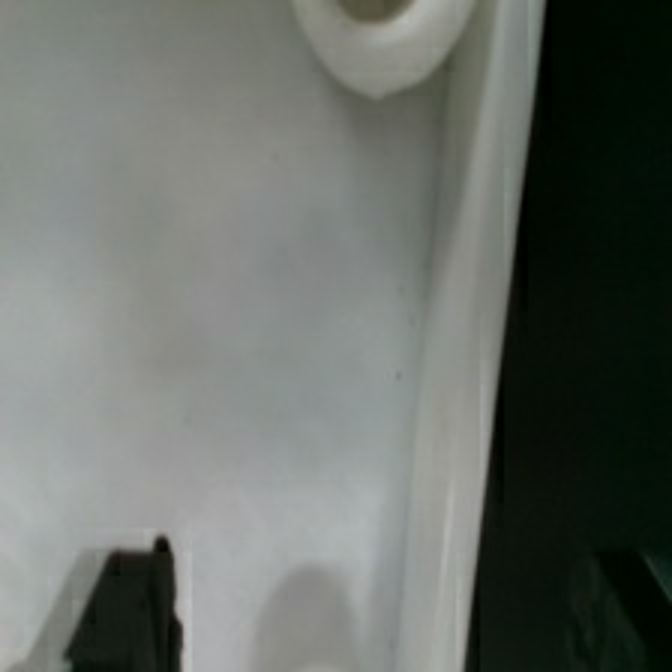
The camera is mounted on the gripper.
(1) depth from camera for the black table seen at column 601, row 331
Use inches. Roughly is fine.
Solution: ~5 inches
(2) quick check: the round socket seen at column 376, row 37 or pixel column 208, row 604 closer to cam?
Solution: The round socket seen at column 376, row 37
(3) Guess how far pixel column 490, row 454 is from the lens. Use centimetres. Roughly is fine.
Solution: ~12 centimetres
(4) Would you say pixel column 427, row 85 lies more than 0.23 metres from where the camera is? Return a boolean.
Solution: False
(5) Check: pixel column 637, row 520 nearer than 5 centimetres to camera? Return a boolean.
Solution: False
